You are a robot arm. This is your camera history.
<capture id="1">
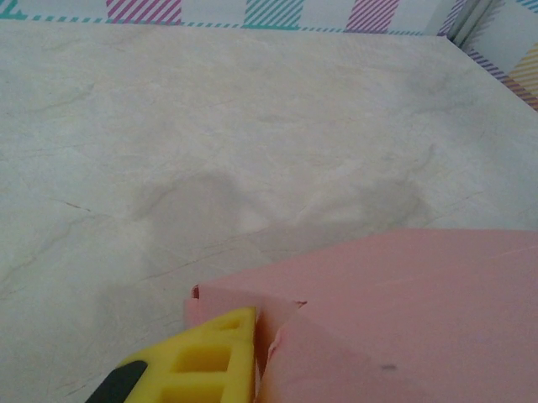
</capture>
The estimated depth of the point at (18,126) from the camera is 0.254 meters.
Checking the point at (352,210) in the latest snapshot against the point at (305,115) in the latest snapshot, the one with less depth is the point at (352,210) in the latest snapshot.
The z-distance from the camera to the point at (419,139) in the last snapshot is 0.360 meters.
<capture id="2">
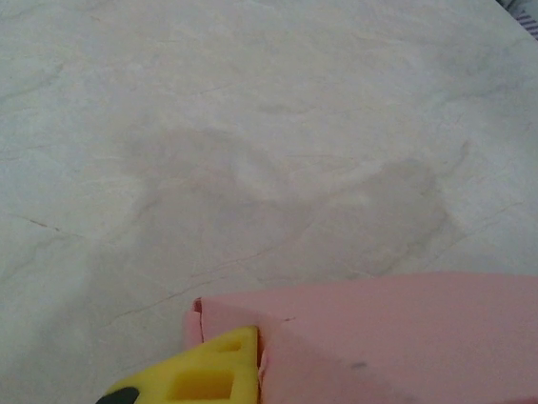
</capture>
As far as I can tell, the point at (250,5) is 0.389 meters from the camera.
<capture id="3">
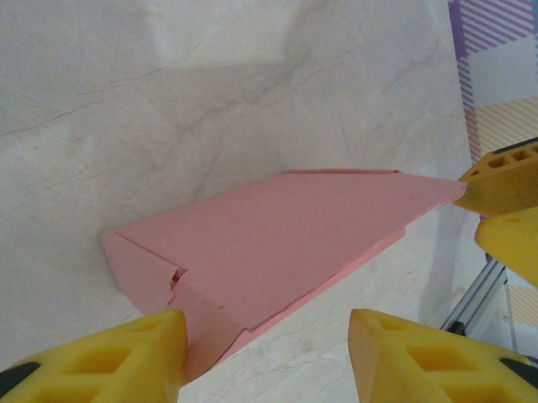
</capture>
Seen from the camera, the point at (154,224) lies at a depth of 0.189 meters.
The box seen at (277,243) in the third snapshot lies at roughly 0.131 meters from the camera.
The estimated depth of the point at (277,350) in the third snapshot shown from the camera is 0.278 meters.
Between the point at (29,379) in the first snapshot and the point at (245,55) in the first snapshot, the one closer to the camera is the point at (29,379) in the first snapshot.
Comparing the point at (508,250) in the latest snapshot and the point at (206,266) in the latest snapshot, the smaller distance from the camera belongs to the point at (206,266) in the latest snapshot.
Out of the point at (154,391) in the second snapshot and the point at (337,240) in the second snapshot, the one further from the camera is the point at (337,240) in the second snapshot.
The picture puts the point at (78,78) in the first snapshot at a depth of 0.304 meters.
